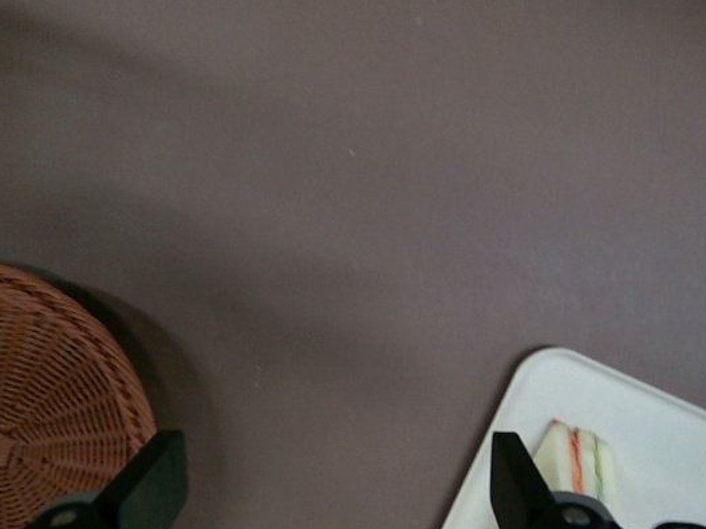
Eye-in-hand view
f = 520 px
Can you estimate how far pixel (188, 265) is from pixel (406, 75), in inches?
Roughly 8.9 in in a straight line.
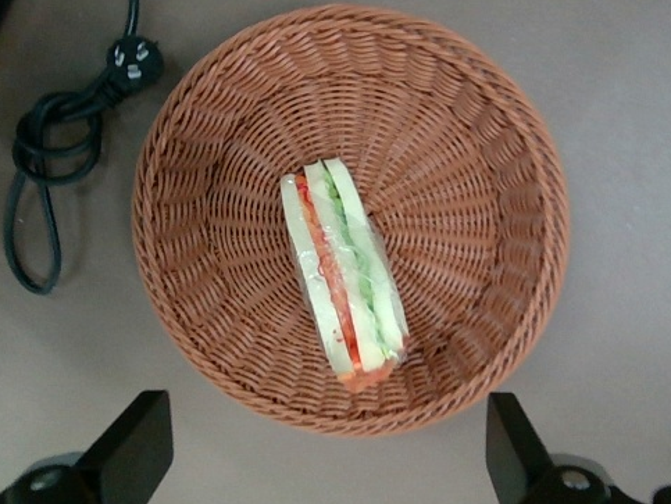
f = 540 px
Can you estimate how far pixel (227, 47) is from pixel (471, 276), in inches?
Roughly 9.1 in in a straight line.
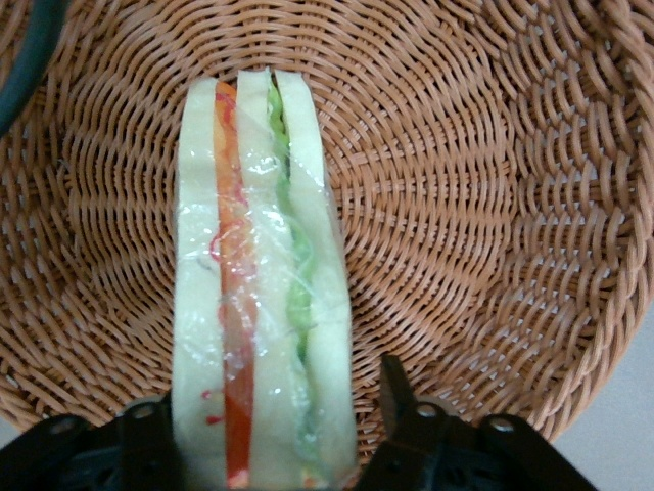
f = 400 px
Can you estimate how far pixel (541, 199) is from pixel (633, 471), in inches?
Roughly 6.7 in in a straight line.
